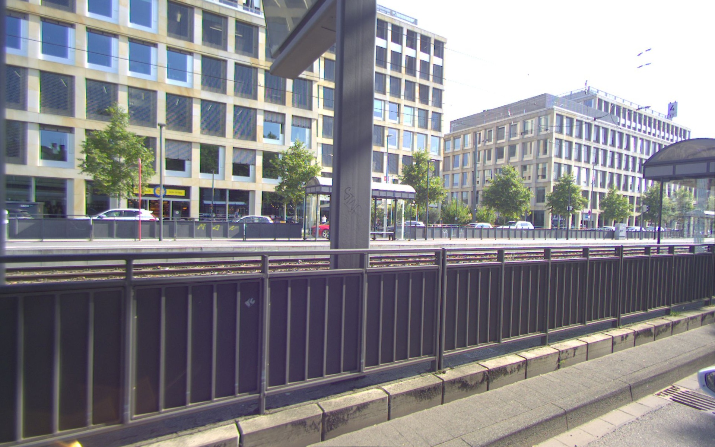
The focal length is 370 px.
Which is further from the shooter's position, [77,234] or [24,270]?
[77,234]

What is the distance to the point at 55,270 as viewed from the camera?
27.0 ft

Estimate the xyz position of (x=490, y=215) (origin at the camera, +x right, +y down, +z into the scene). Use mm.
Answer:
(18687, -1520, 52693)

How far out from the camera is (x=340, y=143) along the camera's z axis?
2.57 meters

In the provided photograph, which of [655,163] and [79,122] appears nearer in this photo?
[655,163]

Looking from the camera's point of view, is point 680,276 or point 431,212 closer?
point 680,276

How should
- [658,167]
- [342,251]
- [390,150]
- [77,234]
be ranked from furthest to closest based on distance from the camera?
[390,150] → [77,234] → [658,167] → [342,251]

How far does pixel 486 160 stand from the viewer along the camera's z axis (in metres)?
69.1

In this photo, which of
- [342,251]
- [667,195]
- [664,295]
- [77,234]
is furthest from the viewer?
[667,195]

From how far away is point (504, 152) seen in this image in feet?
214

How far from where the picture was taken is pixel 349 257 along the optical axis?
2627 mm

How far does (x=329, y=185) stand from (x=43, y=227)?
50.7 ft

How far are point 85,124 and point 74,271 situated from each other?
25.7 m

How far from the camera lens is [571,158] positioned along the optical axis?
6127 centimetres

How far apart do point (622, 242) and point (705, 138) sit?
2213cm

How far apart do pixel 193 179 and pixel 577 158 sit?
6048cm

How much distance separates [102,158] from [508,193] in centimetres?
3811

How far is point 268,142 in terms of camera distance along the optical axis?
35210 millimetres

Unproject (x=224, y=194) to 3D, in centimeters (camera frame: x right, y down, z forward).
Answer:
(-1245, -279, 3364)

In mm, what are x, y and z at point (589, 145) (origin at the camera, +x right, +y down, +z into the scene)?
(39964, -13537, 63887)

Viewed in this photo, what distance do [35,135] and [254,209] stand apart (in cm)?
1652

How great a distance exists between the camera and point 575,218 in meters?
62.7

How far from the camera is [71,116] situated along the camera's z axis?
27.6 m
